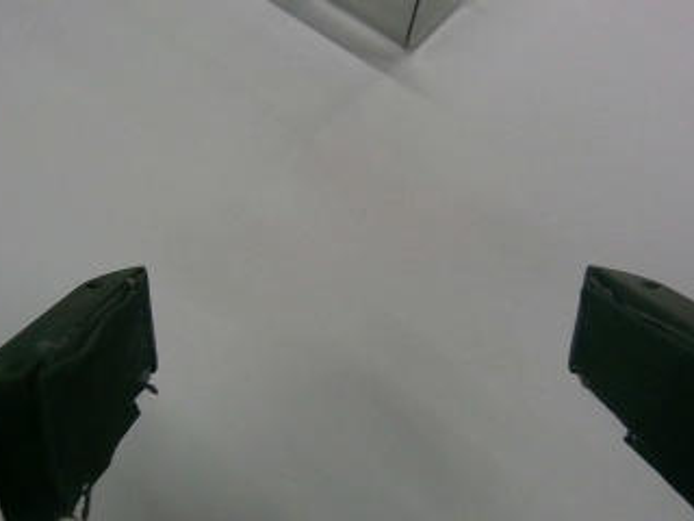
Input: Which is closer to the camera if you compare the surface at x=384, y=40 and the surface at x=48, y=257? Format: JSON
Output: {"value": "surface at x=48, y=257"}
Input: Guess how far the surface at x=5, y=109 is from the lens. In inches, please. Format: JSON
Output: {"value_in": 8}
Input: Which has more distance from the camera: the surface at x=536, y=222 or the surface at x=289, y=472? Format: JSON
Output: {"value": "surface at x=536, y=222"}
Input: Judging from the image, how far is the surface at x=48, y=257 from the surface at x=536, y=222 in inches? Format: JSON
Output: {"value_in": 8}
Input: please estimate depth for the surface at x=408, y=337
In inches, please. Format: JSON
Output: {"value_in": 7}
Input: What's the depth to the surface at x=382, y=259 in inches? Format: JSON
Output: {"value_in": 7}
